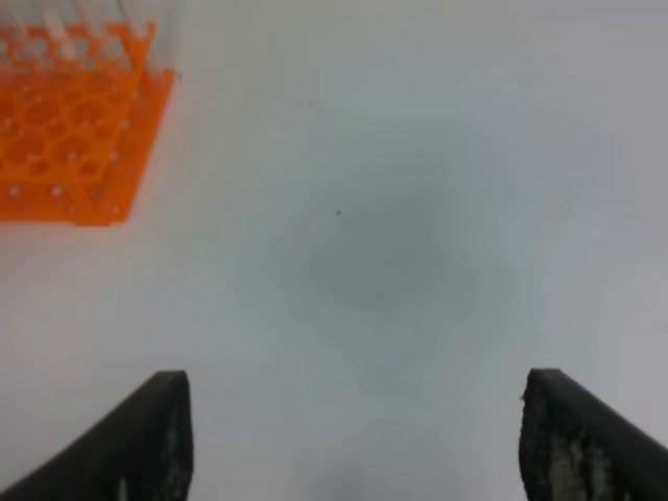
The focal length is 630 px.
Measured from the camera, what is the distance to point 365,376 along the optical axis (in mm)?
389

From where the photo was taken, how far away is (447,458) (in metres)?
0.356

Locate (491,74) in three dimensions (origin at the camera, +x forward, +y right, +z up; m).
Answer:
(0.526, 0.132, 0.150)

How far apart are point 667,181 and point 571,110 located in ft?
0.300

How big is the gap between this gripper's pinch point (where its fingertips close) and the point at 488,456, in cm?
26.2

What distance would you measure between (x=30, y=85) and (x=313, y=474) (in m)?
0.360

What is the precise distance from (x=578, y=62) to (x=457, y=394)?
1.019ft

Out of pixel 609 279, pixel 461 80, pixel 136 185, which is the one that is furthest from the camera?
pixel 461 80

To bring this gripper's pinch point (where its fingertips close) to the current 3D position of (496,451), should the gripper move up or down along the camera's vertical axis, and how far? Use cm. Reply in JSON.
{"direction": "down", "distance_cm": 8.0}

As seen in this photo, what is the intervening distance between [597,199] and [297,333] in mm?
230

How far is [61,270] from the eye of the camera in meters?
0.460

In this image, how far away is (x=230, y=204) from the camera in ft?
1.570

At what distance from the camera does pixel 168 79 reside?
542 millimetres

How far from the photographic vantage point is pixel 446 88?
52.3 centimetres

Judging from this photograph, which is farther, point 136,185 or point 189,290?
point 136,185

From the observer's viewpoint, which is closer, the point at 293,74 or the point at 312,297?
the point at 312,297

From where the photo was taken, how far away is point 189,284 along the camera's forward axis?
1.448 feet

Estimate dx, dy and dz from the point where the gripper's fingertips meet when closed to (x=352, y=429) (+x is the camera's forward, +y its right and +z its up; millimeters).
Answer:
(251, 7, -72)

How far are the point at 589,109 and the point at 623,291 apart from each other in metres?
0.165

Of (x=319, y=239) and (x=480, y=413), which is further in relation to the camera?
(x=319, y=239)

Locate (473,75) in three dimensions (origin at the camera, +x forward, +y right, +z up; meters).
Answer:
(0.528, 0.118, 0.149)

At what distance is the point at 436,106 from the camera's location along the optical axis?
512mm

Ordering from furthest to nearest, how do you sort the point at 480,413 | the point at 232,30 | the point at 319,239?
1. the point at 232,30
2. the point at 319,239
3. the point at 480,413

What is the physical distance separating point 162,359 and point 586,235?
295mm

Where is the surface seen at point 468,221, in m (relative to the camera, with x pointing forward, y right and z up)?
(0.446, 0.097, 0.023)

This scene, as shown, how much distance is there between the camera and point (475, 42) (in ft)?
1.807

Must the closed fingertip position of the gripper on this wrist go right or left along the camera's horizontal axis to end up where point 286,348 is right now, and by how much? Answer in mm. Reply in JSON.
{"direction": "left", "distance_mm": 34}
